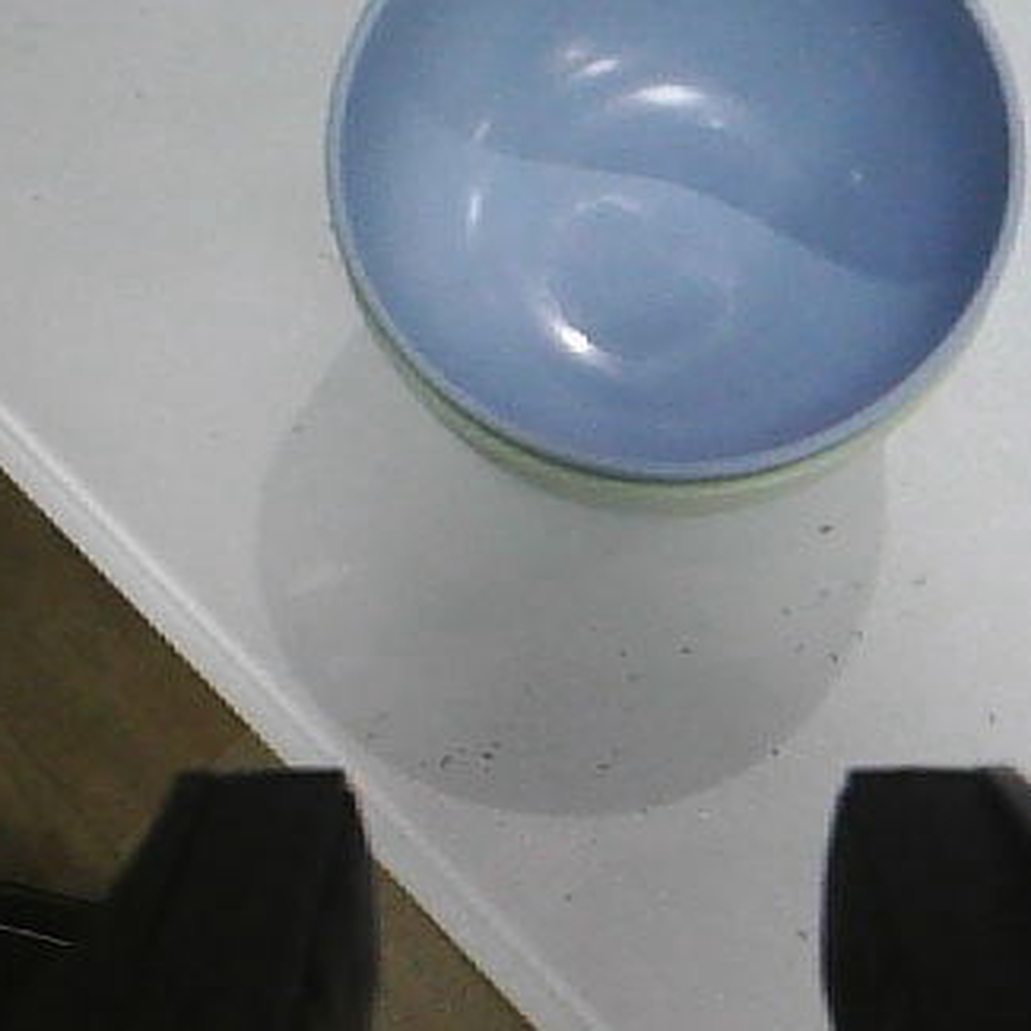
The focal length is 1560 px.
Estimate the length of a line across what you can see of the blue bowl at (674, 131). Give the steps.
True size ≈ 13.3 cm
Edge pixels: (331, 164), (1013, 164)
Size in pixels = 1013 − 331 = 682 px
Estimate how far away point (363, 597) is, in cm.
34.6
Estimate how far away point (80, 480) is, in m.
0.358
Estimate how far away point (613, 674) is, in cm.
33.8
